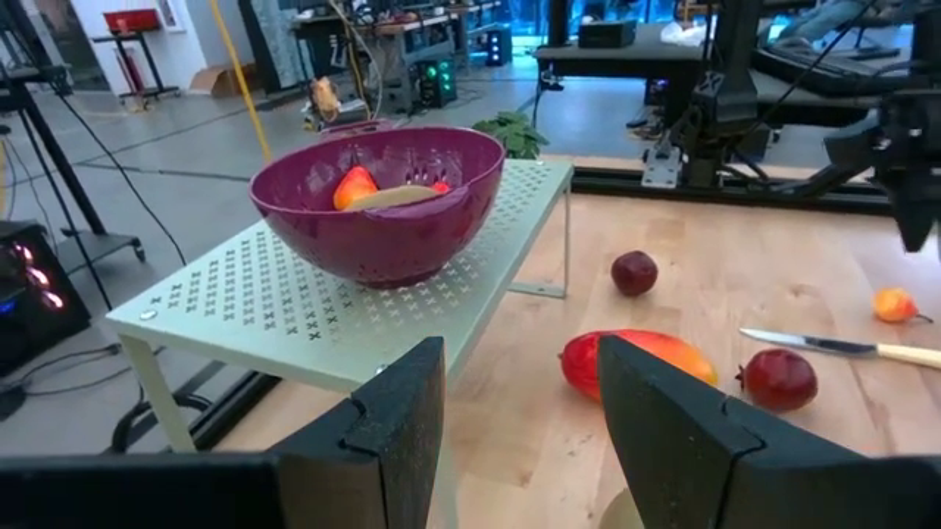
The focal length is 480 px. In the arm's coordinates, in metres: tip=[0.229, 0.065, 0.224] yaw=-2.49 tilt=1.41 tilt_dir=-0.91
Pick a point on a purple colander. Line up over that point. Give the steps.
Purple colander: pixel (387, 247)
Going straight down, the gripper lands: below the image
Gap right in the image ≈ -0.055 m
Gap up in the image ≈ 0.125 m
Image right, in the arm's axes = (cos(yaw), sin(yaw)) = (cos(-2.49), sin(-2.49)) = (-0.795, -0.606)
Image up, in the arm's axes = (-sin(yaw), cos(yaw)) = (0.606, -0.795)
Move = gap right × image right + gap up × image up = -0.055 × (-0.795, -0.606) + 0.125 × (0.606, -0.795) = (0.119, -0.066) m
New position = tip + move = (0.229, 0.065) + (0.119, -0.066) = (0.348, -0.001) m
Length of the move = √(0.119² + (-0.066)²) = 0.136 m
Lined up already (within 0.02 m)? 0.136 ≥ 0.02, so no
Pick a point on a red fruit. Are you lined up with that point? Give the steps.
Red fruit: pixel (775, 376)
Going straight down, the gripper lands: below the image
Gap right in the image ≈ 0.203 m
Gap up in the image ≈ 0.184 m
Image right, in the arm's axes = (cos(yaw), sin(yaw)) = (cos(-2.49), sin(-2.49)) = (-0.795, -0.606)
Image up, in the arm's axes = (-sin(yaw), cos(yaw)) = (0.606, -0.795)
Move = gap right × image right + gap up × image up = 0.203 × (-0.795, -0.606) + 0.184 × (0.606, -0.795) = (-0.050, -0.269) m
New position = tip + move = (0.229, 0.065) + (-0.050, -0.269) = (0.179, -0.204) m
Length of the move = √((-0.050)² + (-0.269)²) = 0.274 m
Lined up (within 0.02 m)? 0.274 ≥ 0.02, so no
